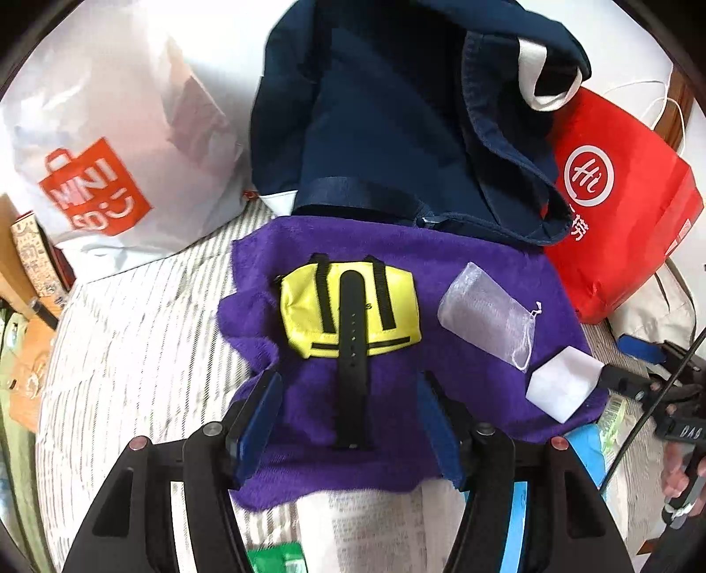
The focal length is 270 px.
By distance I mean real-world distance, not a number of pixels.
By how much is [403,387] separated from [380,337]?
0.137ft

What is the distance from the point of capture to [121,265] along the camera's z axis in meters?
0.21

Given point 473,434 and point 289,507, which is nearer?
point 473,434

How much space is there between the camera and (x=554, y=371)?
0.19m

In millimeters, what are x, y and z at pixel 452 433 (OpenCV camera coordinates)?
(32, 40, 74)

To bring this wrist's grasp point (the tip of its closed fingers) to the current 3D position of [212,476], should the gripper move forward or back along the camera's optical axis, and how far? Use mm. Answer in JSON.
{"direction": "back", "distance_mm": 76}

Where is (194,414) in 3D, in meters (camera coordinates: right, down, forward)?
(-0.113, 0.079, 0.164)

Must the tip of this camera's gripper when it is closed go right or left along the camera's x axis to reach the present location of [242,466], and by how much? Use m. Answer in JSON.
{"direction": "left", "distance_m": 0.031}

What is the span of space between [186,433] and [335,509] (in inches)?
4.63

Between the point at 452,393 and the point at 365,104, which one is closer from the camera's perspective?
the point at 452,393

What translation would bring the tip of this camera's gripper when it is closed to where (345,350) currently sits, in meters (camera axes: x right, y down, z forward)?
(-0.002, -0.004, 0.057)

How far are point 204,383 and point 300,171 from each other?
0.21m

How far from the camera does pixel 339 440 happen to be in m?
0.17

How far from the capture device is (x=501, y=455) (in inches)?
2.40

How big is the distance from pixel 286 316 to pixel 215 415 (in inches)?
3.57

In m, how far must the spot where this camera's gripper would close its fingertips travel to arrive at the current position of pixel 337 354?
0.06

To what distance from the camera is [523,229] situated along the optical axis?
10.18 inches

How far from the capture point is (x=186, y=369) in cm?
18.2

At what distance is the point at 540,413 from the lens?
0.19m

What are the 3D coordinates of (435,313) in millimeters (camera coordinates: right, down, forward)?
(77, 6, 234)

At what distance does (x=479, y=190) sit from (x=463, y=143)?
6.1 centimetres

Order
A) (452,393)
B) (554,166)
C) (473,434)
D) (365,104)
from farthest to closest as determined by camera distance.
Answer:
(554,166), (365,104), (452,393), (473,434)

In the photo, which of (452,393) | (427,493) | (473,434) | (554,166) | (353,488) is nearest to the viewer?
(473,434)

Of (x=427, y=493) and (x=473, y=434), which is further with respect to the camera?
(x=427, y=493)

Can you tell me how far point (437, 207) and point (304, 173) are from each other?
14.1 centimetres

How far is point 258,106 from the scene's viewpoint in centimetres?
20.4

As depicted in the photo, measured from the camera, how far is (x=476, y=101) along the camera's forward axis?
16.3cm
